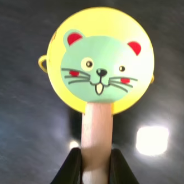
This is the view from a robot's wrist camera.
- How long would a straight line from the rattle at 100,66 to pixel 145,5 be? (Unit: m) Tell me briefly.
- It's about 0.089 metres.
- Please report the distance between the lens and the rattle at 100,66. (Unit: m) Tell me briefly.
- Maybe 0.078 metres.
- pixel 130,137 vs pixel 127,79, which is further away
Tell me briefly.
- The more distant is pixel 130,137.
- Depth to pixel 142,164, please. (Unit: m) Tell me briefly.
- 0.141 metres.
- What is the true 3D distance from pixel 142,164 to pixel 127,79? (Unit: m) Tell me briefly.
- It comes to 0.091 metres.
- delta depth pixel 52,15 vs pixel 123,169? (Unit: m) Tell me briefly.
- Roughly 0.065 metres.
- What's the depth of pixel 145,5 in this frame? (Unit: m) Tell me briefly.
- About 0.137 metres.
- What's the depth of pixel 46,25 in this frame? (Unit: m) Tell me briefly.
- Around 0.142 metres.
